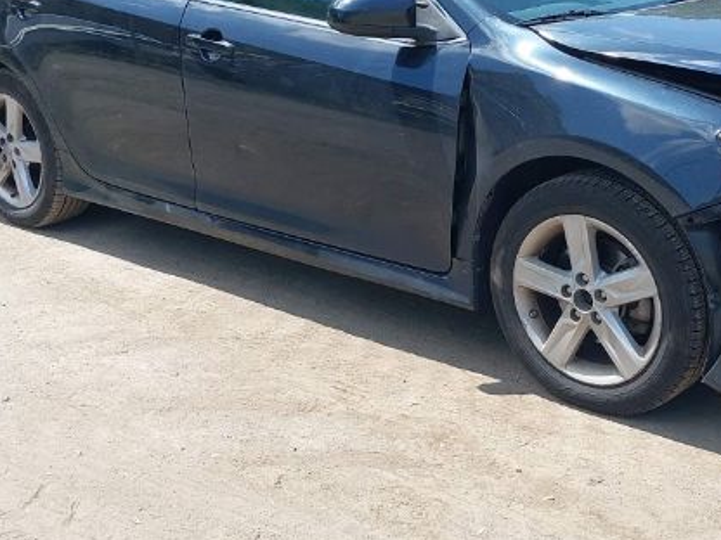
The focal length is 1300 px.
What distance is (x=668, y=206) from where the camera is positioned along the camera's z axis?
3.46 metres

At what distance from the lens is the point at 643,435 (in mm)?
3734

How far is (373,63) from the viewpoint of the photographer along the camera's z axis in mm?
4150

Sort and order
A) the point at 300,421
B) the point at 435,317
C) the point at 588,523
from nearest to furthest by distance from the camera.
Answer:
the point at 588,523, the point at 300,421, the point at 435,317

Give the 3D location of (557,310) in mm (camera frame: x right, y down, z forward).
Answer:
(603, 126, 3960)

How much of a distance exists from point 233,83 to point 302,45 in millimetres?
342

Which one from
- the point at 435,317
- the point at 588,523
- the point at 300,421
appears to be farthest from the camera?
the point at 435,317

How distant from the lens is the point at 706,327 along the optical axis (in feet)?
11.5

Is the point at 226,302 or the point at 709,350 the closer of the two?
the point at 709,350

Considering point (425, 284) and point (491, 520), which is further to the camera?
point (425, 284)

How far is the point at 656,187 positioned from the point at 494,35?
77 centimetres

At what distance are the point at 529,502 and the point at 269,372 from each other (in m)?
1.16

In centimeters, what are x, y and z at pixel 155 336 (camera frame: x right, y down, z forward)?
(-71, 23, 462)

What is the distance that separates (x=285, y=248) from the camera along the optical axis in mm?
4598

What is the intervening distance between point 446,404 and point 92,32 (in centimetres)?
212

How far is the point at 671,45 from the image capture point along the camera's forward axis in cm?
370

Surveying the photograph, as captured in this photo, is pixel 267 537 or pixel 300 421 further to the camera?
pixel 300 421

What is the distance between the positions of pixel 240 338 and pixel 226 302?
0.36 m

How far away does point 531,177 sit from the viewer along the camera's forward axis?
3.86m

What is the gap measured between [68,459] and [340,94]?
55.3 inches

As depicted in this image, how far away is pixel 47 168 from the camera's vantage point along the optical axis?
551 cm

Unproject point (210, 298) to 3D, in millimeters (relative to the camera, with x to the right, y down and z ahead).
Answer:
(-556, 103, 4938)

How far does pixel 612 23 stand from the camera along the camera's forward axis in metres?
3.97
